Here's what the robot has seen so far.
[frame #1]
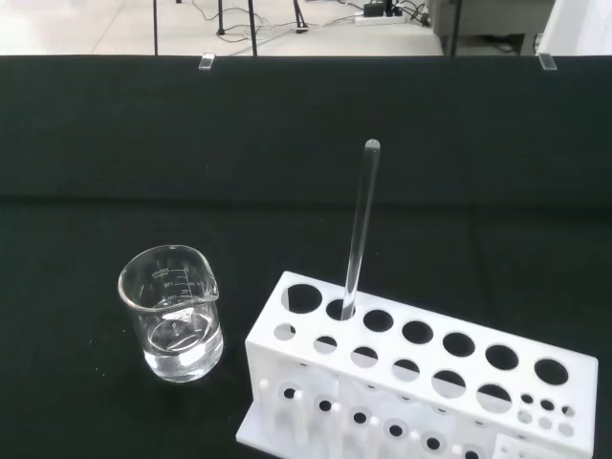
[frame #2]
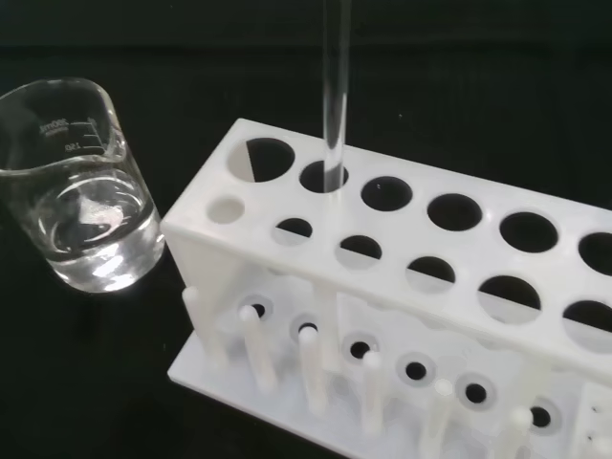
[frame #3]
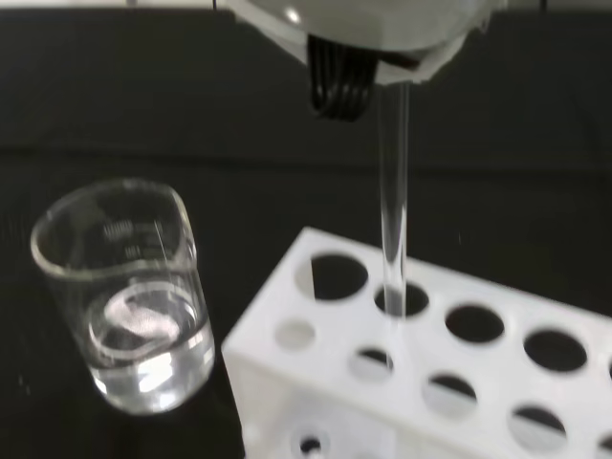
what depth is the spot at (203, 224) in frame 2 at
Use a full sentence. The spot at (203, 224) in frame 2 sits 23.9 cm from the camera.
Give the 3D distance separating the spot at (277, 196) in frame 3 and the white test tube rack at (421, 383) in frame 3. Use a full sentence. Measured in 3D, the distance from the spot at (277, 196) in frame 3 to the white test tube rack at (421, 383) in frame 3 is 25.2 cm.
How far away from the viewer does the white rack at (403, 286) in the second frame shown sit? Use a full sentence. The camera sees the white rack at (403, 286) in the second frame shown at a depth of 21.3 cm.
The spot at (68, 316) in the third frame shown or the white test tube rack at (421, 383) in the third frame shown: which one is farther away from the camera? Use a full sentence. Out of the spot at (68, 316) in the third frame shown and the white test tube rack at (421, 383) in the third frame shown, the one further from the camera is the spot at (68, 316) in the third frame shown.
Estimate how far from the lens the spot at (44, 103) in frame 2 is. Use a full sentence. The estimated depth of the spot at (44, 103) in frame 2 from the camera is 29.7 cm.
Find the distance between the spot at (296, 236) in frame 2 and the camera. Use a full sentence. The spot at (296, 236) in frame 2 has a depth from the camera of 23.9 cm.
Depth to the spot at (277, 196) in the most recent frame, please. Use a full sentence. The estimated depth of the spot at (277, 196) in the most recent frame from the camera is 43.6 cm.
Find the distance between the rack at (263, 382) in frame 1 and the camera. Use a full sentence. The camera is separated from the rack at (263, 382) in frame 1 by 40.1 cm.
